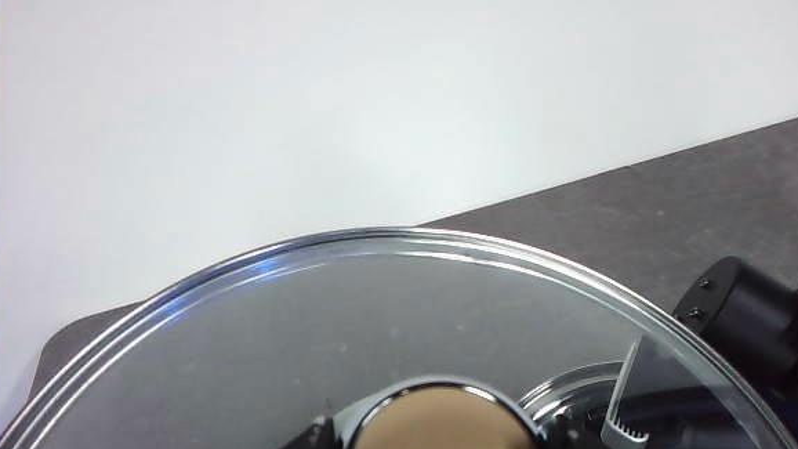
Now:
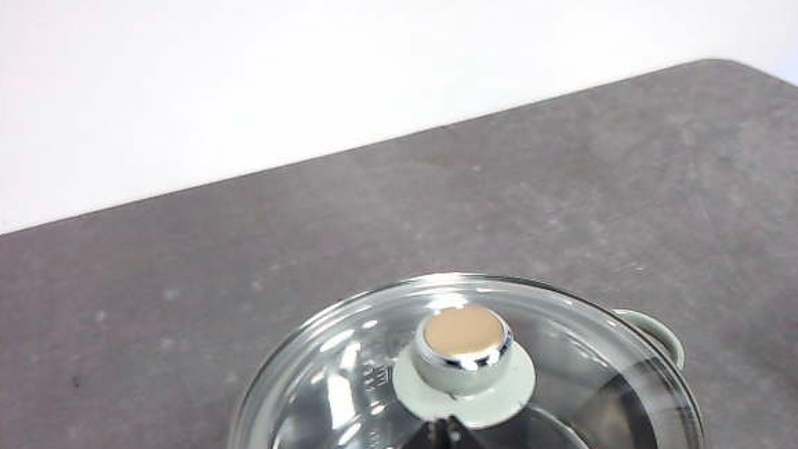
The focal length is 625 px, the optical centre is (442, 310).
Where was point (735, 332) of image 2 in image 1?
out of view
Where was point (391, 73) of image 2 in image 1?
[582, 124]
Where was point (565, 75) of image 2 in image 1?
[757, 111]
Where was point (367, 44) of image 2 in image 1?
[562, 102]
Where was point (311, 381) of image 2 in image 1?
hidden
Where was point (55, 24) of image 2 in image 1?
[314, 109]
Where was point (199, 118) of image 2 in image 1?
[415, 174]
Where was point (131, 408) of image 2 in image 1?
hidden
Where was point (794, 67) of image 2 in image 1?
out of view
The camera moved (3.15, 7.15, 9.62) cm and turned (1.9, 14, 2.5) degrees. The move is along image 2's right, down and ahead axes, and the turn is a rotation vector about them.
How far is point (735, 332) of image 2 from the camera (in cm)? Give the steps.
Same point in image 1: out of view, so can't triangulate
Estimated depth ≈ 56.6 cm
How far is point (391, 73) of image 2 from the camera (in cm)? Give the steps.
Same point in image 1: (582, 124)
Lens distortion: small
With the camera's turn undone = (582, 124) rotated by (-1.9, -14, -2.5) degrees = (419, 148)
Disparity in y = 148 - 73 = 75 px
Pixels from centre = 148 - 310 = -162 px
Depth = (focal length · move down - pixels from centre · move ahead) / disparity = (625 · 7.15 - (-162) · 9.62) / 75 = (4468.75 - (-1558.44)) / 75 = 6027.19 / 75 = 80.4 cm
